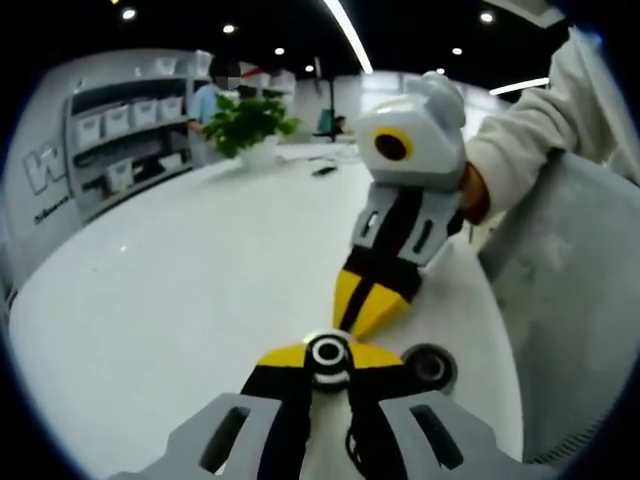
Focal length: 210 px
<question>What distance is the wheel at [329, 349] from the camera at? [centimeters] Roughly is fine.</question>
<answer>13 centimeters.</answer>
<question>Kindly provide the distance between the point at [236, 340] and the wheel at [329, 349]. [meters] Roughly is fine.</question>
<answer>0.08 meters.</answer>
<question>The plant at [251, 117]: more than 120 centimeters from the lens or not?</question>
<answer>No.</answer>
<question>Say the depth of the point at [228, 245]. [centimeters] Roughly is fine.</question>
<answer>27 centimeters.</answer>
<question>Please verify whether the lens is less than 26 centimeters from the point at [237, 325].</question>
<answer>Yes.</answer>
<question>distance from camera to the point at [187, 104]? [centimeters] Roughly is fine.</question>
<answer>159 centimeters.</answer>
